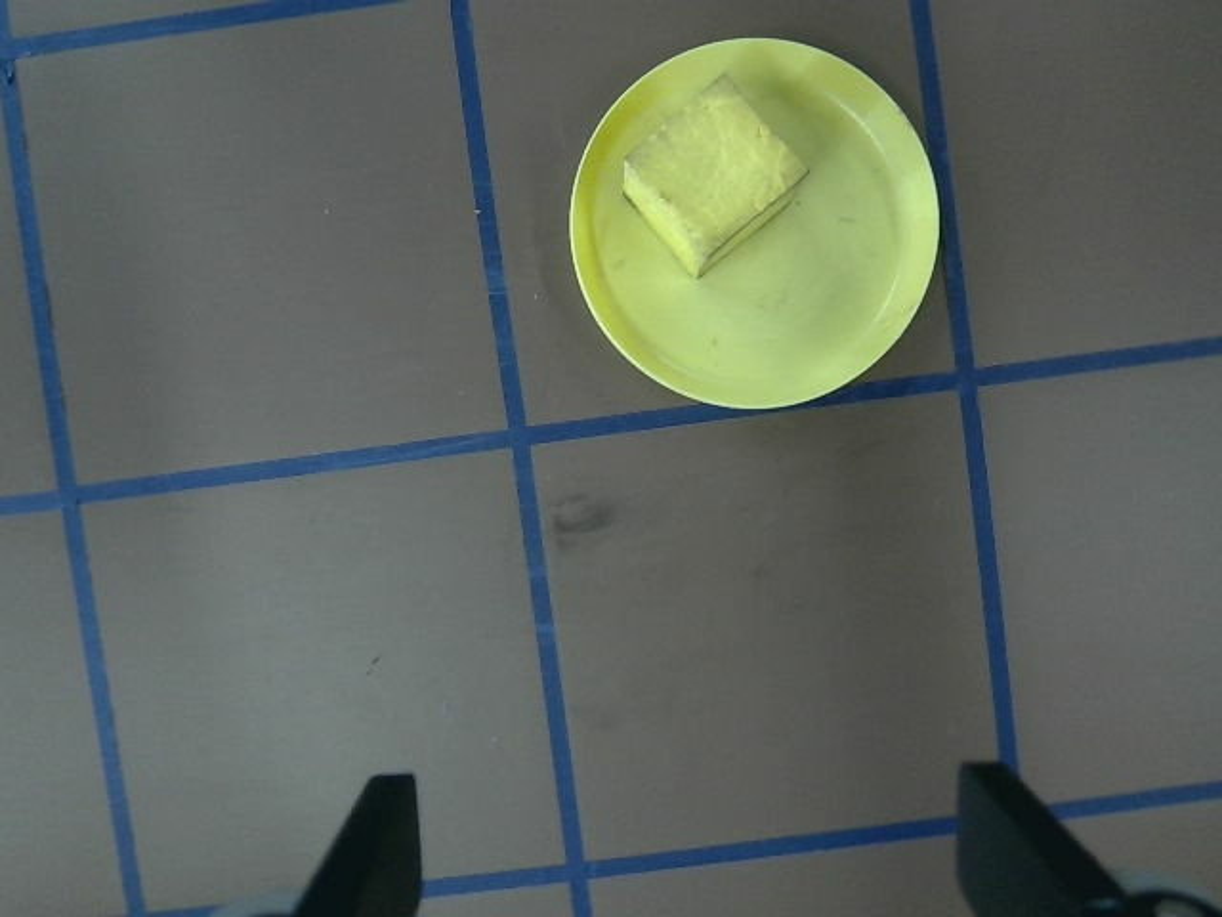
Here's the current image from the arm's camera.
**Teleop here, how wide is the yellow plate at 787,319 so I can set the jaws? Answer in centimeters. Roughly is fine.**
Around 18 cm across.

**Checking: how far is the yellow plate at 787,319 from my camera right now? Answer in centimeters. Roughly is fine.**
It's about 46 cm away.

